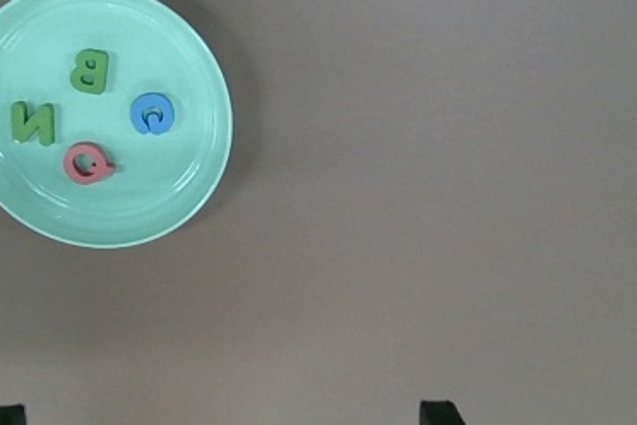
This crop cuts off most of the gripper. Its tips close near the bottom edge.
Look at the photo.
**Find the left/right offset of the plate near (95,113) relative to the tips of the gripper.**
11.5 cm to the left or so.

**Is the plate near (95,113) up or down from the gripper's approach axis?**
It's up in the gripper's frame.

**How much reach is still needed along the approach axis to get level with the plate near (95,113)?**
Roughly 34.3 cm ahead of the tips.

